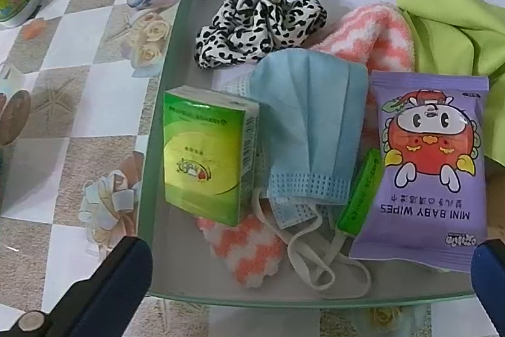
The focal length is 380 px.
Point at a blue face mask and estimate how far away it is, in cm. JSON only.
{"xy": [307, 125], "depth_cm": 18.9}
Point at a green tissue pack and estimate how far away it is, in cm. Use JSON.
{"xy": [207, 163], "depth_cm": 18.1}
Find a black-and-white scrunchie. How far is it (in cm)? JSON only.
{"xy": [257, 25], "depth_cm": 23.0}
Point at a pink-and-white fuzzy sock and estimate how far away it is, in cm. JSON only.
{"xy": [377, 37], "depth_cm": 23.2}
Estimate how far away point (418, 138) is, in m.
0.173
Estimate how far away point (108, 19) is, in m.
0.301
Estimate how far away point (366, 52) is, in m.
0.228
